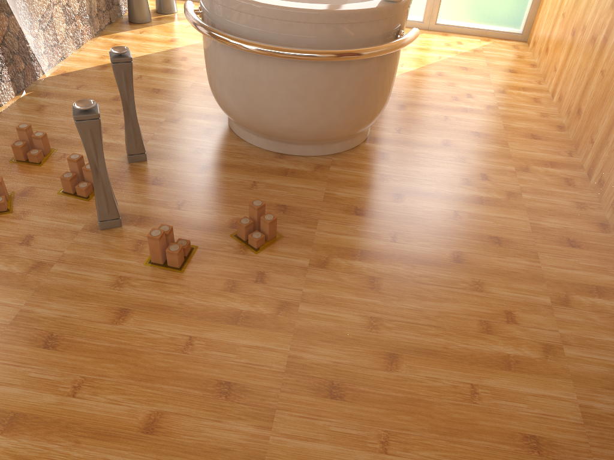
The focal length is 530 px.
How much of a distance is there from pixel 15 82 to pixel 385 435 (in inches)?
93.7

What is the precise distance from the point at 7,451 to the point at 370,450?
0.89m

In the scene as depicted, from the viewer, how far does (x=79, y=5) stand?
9.95 ft

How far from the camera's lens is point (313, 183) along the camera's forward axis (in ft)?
7.36

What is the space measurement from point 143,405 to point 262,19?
1.33m

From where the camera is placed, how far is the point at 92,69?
2.94m

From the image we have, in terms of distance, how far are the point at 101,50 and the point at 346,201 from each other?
1.94 metres

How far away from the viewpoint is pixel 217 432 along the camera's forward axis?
4.48 feet

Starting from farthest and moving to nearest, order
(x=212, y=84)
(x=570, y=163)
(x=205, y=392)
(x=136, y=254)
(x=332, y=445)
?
(x=570, y=163)
(x=212, y=84)
(x=136, y=254)
(x=205, y=392)
(x=332, y=445)

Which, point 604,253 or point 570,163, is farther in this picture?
point 570,163

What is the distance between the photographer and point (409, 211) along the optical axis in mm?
2143

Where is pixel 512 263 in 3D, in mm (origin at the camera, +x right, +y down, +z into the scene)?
(749, 124, 1939)

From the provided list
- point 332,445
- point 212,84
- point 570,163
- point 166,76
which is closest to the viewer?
point 332,445

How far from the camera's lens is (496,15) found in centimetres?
372

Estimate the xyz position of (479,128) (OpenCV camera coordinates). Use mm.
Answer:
(882, -520, 2720)

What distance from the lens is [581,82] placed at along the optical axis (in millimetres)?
2679

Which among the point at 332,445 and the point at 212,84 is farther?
the point at 212,84

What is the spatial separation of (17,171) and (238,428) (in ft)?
4.88

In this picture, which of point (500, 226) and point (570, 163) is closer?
point (500, 226)

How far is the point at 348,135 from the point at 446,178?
1.55ft

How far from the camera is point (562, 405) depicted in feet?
4.91

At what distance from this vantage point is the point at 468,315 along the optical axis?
5.68 feet

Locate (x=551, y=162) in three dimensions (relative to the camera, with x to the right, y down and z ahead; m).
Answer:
(1.16, -0.32, 2.51)
